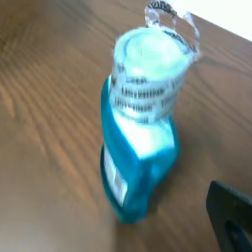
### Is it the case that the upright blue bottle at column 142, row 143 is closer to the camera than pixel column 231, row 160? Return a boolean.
True

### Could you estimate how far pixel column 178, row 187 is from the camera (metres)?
That's 0.245 m.

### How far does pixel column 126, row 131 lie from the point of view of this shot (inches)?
Roughly 5.2 in from the viewpoint.

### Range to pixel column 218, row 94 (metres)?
Depth: 0.317 m.

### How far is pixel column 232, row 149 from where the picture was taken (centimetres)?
Somewhere near 27.5 cm.

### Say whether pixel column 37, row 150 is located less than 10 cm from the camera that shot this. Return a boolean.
False

